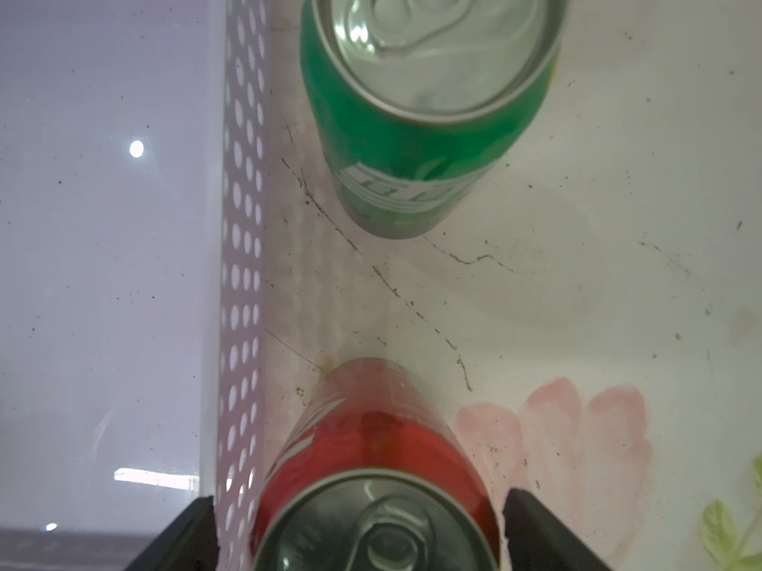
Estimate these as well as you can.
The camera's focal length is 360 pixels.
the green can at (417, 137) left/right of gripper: right
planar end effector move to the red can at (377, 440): right: 0cm, up: 2cm
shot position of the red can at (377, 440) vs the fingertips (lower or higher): higher
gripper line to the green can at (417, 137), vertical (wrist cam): up: 8cm
